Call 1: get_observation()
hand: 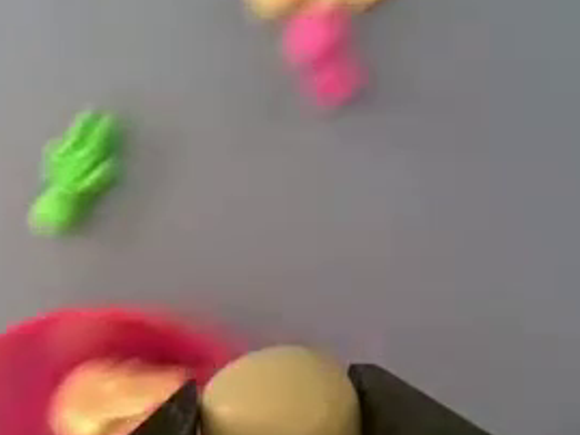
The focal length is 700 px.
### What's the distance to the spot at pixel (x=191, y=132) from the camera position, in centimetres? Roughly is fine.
19

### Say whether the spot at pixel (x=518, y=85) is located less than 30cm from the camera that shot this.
Yes.

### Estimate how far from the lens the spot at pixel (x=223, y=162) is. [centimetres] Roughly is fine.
19

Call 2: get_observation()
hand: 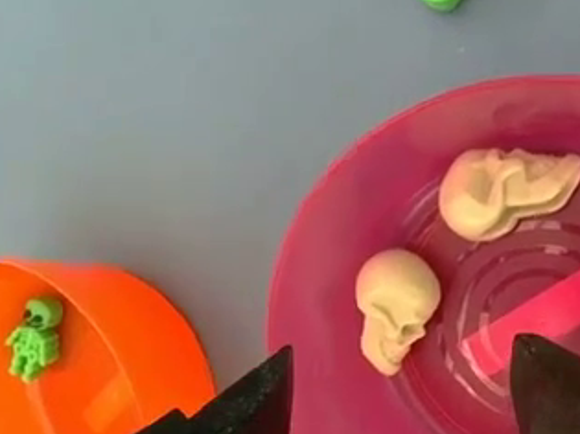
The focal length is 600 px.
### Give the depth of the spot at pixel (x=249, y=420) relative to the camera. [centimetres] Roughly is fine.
7

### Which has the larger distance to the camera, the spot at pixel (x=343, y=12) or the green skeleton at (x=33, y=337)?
green skeleton at (x=33, y=337)

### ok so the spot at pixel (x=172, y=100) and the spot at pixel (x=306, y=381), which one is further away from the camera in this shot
spot at pixel (x=172, y=100)

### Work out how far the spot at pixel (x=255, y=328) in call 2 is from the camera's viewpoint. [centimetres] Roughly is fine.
20

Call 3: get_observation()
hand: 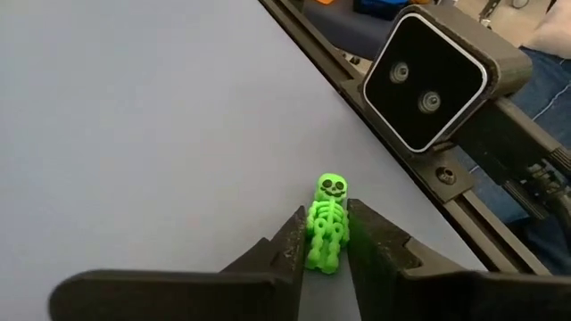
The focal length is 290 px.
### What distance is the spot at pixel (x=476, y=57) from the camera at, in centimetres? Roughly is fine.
9

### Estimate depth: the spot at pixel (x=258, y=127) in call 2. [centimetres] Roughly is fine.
19

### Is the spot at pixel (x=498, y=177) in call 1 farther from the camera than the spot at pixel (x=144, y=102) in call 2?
No.

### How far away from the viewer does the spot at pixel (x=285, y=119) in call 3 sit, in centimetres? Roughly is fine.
13

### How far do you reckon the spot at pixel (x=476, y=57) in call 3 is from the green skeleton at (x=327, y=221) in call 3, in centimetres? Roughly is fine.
7

